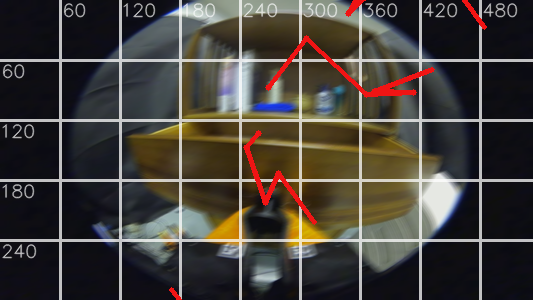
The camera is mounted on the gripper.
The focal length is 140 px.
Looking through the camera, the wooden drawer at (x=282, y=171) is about 13.4 cm away.
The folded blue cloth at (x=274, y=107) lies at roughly 44.2 cm from the camera.
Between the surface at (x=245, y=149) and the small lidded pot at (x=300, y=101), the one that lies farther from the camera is the small lidded pot at (x=300, y=101).
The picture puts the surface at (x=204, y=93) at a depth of 36.9 cm.
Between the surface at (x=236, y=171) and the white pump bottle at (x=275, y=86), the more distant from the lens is the white pump bottle at (x=275, y=86).
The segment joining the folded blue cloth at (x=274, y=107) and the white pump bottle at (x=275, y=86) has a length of 11.6 cm.
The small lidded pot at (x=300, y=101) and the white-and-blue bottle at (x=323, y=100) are 9.3 cm apart.
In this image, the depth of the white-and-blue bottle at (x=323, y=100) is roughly 46.5 cm.
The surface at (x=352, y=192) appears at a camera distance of 13.2 cm.
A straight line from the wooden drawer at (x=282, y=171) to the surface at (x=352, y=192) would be 9.0 cm long.
